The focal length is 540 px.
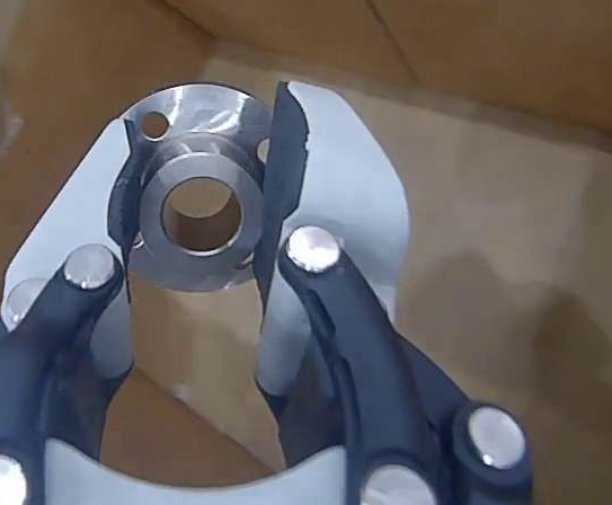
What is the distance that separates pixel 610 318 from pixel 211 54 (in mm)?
257

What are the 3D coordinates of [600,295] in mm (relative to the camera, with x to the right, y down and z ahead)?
(127, 18, 264)

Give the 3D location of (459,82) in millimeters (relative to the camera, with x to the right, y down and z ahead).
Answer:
(72, -80, 261)

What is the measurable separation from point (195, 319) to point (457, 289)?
15.3cm

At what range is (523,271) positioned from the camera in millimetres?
276

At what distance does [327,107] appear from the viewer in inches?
4.50

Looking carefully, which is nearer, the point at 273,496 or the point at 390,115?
the point at 273,496

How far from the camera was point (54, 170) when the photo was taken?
278 mm

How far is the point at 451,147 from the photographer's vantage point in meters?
0.288

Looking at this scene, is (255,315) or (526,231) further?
(255,315)

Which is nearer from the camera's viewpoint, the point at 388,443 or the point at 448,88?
the point at 388,443

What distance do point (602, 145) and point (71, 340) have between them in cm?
26.0

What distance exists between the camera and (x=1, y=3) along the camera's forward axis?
0.698ft

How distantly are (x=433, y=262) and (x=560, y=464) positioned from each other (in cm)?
9.9

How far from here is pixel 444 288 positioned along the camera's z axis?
28.7 cm

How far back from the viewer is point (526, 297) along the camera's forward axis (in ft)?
0.902

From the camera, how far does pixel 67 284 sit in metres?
0.083

